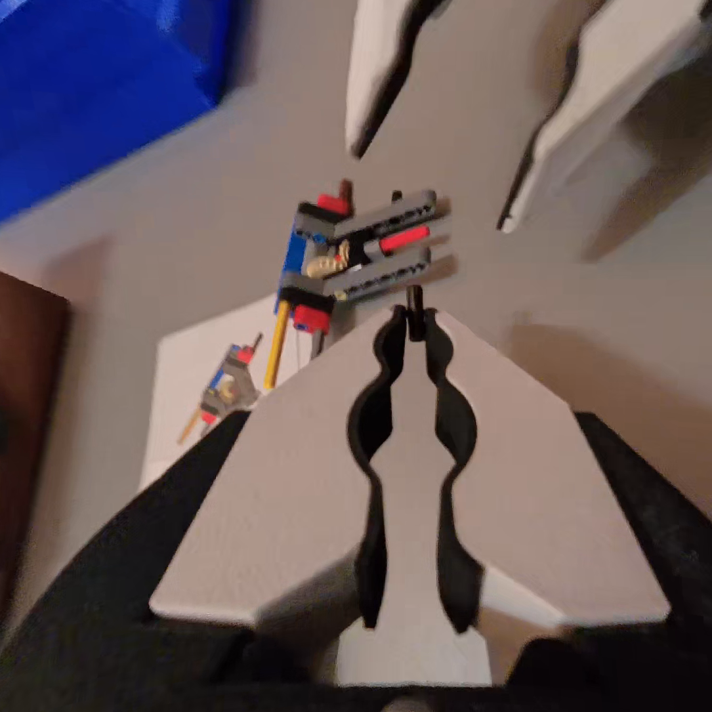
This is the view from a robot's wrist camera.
### Judging from the image, how far is point x=56, y=18 from point x=662, y=357, in inches?
13.0

### Check whether the distance from the camera to point x=7, y=323 is below 9.6 inches.
nope

### What distance separates point x=376, y=325 from the camera, in inches?
4.9

### From where the camera stands, is point x=56, y=18 or point x=662, y=357 closer?
point x=662, y=357

### Could you check which is nearer to the camera, point x=594, y=226 or point x=594, y=436?
point x=594, y=436

